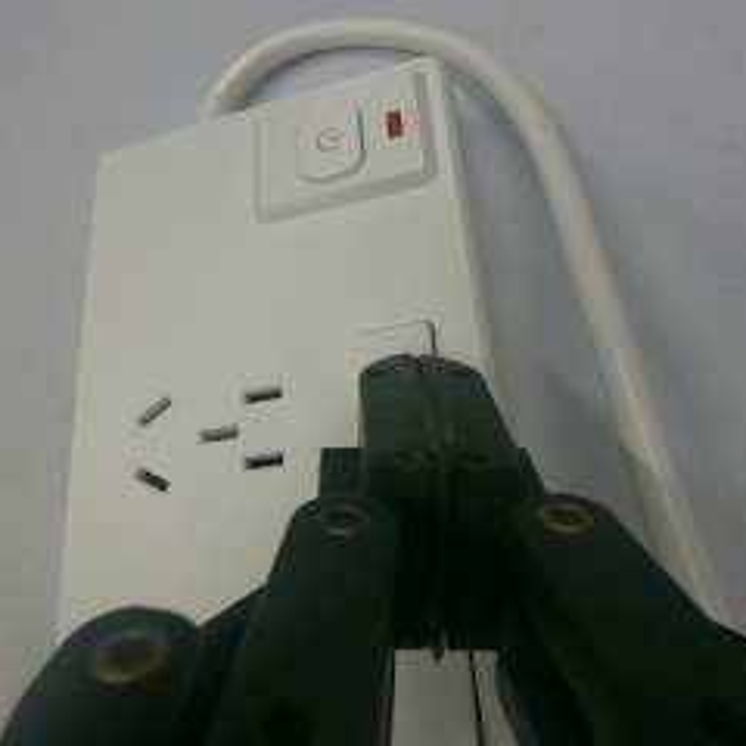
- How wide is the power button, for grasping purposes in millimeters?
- Somewhere near 13 millimeters.
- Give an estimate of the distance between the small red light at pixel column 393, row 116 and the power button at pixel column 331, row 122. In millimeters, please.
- Straight line: 13 millimeters.
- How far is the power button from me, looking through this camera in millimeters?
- It's roughly 139 millimeters from the lens.
